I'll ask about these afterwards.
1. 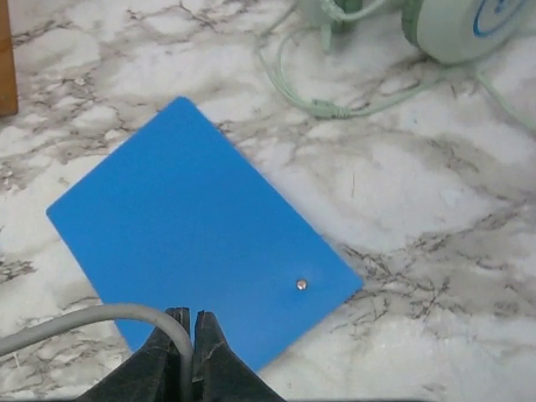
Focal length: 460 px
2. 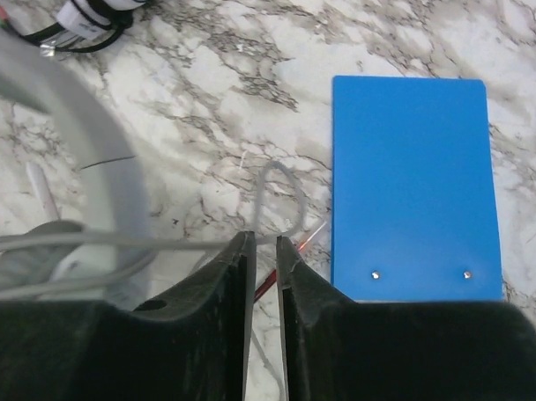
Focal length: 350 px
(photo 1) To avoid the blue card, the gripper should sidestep right.
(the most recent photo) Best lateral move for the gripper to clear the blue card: left.
